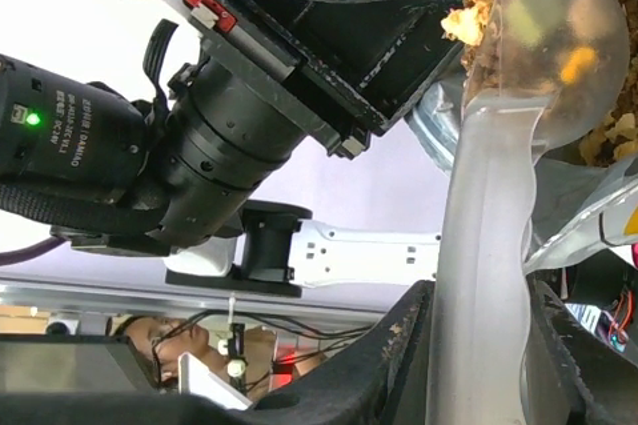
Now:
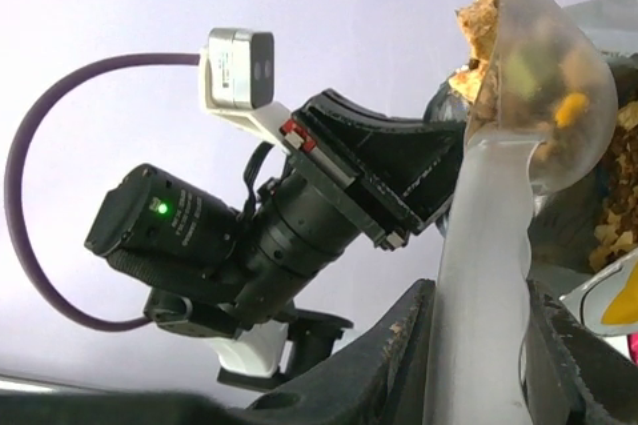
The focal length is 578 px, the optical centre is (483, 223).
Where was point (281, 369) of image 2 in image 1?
[237, 265]
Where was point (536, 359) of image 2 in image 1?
on the gripper
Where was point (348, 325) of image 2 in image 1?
[307, 216]
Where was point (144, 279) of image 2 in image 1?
[27, 214]
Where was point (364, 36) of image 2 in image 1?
out of view
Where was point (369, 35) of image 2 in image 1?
out of view
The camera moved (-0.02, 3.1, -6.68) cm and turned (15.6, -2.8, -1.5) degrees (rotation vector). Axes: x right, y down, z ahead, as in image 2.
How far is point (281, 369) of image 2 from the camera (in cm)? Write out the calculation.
In image 1: (237, 265)
Lens distortion: small
Corrected for the turn = (237, 265) rotated by (-15.6, 2.8, 1.5) degrees = (254, 421)
Shift in y = 421 - 369 = 52 px
Pixels from centre = 421 - 223 = 198 px
Depth = (focal length · move down - pixels from centre · move ahead) / shift = (578 · 3.1 - 198 · (-6.68)) / 52 = (1791.8 - (-1322.64)) / 52 = 3114.44 / 52 = 59.9 cm
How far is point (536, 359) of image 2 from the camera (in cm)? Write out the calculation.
In image 1: it moves with the camera, so can't triangulate
Depth ≈ 10.9 cm
